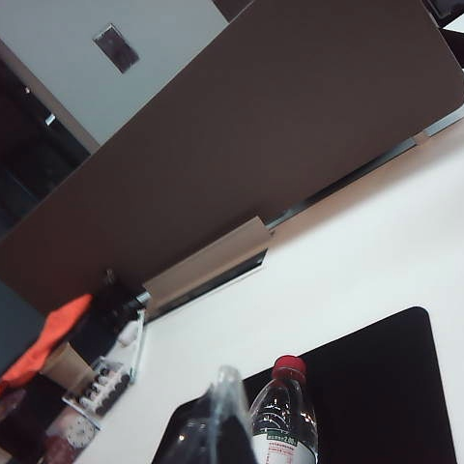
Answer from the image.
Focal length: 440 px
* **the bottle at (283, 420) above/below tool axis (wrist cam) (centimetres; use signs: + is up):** -23.2
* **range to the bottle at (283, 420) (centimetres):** 35.2
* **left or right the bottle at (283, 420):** right
